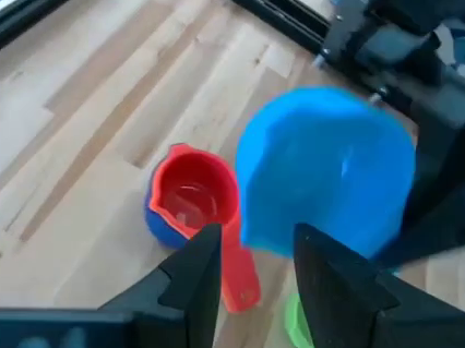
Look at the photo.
**Question:** Advising a photographer using on-camera flash on two matching objects: which risks being underexposed, the light blue measuring cup seen at column 326, row 170 or the red cup seen at column 193, row 195?
**Answer:** the red cup

**Question:** To stop the red cup seen at column 193, row 195 from being pushed sideways into the light blue measuring cup seen at column 326, row 170, which side of the red cup seen at column 193, row 195 should a stopper go on, left or right, as the camera sees it?
**Answer:** right

**Question:** If I tell you to grab whichever is farther left in the image, which do you take, the light blue measuring cup seen at column 326, row 170 or the red cup seen at column 193, row 195?
**Answer:** the red cup

